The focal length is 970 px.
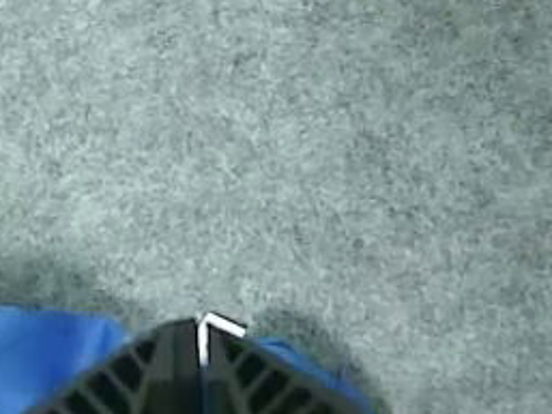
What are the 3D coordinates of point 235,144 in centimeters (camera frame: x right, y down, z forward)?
(-1.3, -2.0, 31.6)

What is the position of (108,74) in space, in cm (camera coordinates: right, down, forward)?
(-5.7, -4.5, 32.6)

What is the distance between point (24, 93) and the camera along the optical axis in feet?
1.080

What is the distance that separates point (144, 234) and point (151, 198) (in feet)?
0.040

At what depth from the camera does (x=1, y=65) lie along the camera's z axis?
1.088 ft

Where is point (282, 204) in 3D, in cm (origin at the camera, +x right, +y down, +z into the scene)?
(0.2, -0.1, 31.1)

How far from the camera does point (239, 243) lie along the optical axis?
0.312 m

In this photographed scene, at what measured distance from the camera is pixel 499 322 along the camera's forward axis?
29.7 centimetres

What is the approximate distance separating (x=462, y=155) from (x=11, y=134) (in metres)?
0.151

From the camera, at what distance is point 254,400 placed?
0.384ft

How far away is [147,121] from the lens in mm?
322

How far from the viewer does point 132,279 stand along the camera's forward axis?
1.035 feet

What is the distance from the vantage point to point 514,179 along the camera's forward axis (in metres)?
0.302

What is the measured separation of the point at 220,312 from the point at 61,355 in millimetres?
51

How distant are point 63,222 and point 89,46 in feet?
0.199

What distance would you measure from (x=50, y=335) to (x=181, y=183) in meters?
0.065

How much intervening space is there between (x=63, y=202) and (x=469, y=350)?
140 millimetres

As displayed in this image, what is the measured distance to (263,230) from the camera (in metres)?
0.311

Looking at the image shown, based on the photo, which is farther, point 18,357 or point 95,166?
point 95,166
